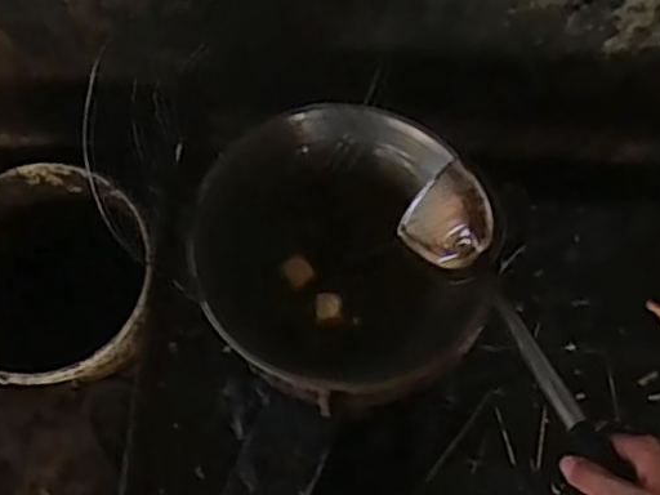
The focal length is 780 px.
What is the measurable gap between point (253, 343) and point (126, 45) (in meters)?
0.62

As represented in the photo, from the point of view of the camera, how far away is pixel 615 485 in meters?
0.49

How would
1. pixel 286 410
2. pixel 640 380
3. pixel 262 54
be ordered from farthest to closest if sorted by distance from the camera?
pixel 262 54, pixel 640 380, pixel 286 410

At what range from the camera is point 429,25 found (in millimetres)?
1052

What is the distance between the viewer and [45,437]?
1400 mm

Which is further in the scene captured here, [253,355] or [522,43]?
[522,43]

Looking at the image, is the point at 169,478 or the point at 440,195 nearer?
the point at 440,195

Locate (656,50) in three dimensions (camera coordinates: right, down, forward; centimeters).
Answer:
(46.6, -28.1, 112.8)

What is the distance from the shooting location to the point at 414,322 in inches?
30.23

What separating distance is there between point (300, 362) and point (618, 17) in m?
0.65

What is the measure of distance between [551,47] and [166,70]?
1.852 feet

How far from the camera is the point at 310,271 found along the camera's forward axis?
2.601 ft

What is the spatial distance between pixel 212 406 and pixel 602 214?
0.53m

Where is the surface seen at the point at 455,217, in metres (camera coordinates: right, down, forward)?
(0.122, -0.029, 0.760)

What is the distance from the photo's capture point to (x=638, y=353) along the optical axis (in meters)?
0.94

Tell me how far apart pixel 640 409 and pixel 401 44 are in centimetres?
57.0

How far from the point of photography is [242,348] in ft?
2.37

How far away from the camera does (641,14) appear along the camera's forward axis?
1044 mm

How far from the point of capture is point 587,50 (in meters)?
1.12

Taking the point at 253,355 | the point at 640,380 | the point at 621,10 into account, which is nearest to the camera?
the point at 253,355

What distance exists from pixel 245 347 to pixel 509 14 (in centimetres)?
58.9

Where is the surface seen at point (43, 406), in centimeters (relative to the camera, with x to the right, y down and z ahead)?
(-53.1, 29.5, 143.2)

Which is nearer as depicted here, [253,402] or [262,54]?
[253,402]
